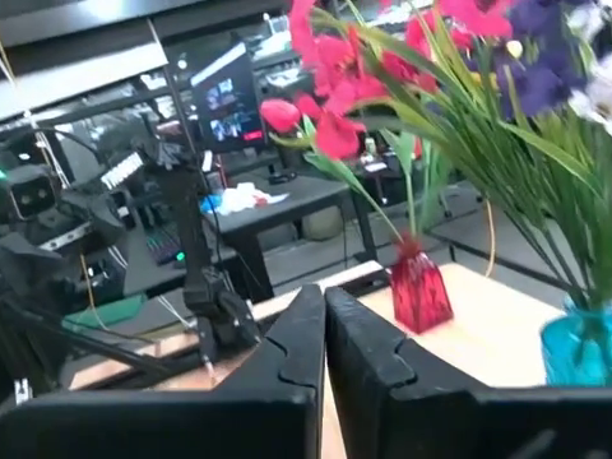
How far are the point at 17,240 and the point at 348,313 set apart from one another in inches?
17.02

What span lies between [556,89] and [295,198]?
120.9cm

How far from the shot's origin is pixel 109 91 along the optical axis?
3.276 meters

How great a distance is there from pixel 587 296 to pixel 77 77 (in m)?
3.723

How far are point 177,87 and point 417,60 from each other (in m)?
3.548

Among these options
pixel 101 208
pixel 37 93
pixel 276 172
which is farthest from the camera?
pixel 37 93

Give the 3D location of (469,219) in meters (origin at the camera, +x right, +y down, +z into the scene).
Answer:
(1.330, -0.078, 3.423)

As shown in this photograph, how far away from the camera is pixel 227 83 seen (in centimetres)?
139.1

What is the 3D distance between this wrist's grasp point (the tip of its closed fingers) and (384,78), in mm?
176

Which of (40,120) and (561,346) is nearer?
(561,346)

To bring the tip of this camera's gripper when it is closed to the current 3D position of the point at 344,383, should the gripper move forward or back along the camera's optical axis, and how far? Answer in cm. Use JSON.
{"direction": "back", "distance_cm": 2.7}

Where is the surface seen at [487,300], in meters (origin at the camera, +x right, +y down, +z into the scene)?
(0.220, 0.086, 0.510)

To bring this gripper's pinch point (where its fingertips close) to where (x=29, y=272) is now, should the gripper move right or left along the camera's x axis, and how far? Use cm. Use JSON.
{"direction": "left", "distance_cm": 28.5}

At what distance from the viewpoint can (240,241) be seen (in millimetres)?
1278

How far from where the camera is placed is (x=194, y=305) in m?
0.796

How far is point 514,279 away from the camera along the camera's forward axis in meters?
2.455

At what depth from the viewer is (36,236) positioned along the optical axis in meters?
0.434

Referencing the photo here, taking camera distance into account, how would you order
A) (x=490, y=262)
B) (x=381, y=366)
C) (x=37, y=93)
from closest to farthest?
(x=381, y=366), (x=490, y=262), (x=37, y=93)

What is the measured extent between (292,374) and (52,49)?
12.541 feet

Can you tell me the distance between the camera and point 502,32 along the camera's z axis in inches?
8.99

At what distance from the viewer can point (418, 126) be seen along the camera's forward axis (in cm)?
25.6

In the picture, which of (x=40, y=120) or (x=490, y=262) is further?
(x=40, y=120)

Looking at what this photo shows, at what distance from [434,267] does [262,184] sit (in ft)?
4.310

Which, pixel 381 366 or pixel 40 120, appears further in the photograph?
pixel 40 120

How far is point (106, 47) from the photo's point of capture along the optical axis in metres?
3.178

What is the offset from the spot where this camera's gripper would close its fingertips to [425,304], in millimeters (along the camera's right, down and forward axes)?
(129, 66, 367)

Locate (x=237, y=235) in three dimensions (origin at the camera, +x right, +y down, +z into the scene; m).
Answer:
(-0.210, 0.018, 1.266)
